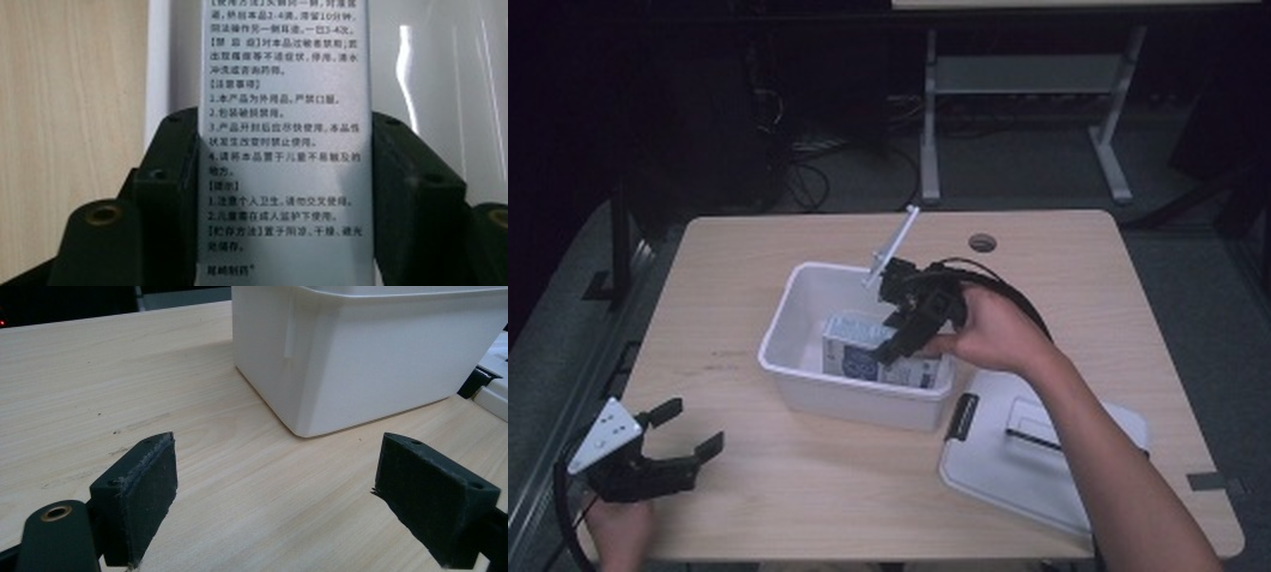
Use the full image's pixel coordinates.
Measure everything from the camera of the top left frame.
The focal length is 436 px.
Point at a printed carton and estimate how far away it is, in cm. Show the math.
Position in the image: (280, 70)
Endpoints: (198, 111), (367, 108)
Size in the image = sqrt((367 - 198)**2 + (111 - 108)**2) = 169 px
Real size ~ 3.4 cm
Distance from the camera = focal length * real size / size in the image = 436 * 3.4 / 169 = 8.8 cm
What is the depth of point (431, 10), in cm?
26.8
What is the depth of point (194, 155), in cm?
8.3
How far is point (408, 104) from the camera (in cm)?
25.7
